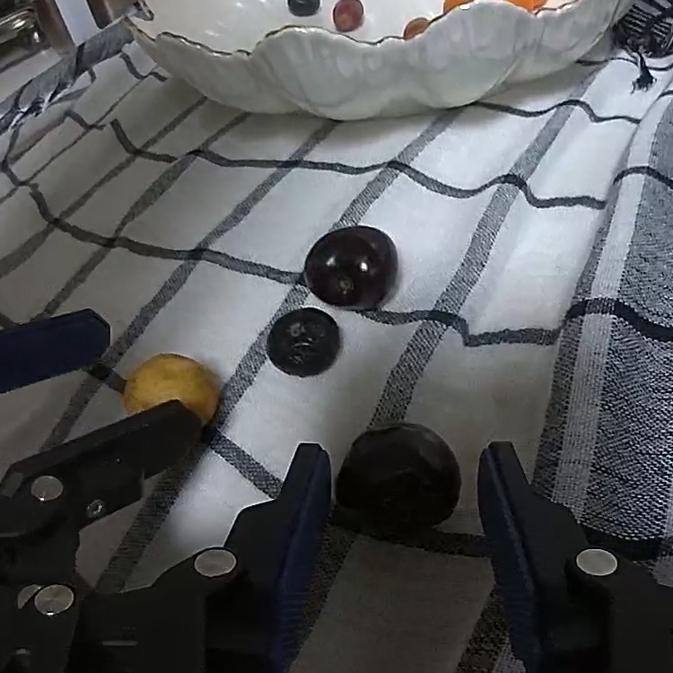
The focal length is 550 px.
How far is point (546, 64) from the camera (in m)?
0.206
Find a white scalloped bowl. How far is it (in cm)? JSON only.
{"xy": [223, 33], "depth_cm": 29.7}
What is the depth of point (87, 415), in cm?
16.4
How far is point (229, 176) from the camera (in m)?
0.236
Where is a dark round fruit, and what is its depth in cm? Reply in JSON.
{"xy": [353, 264], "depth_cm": 16.2}
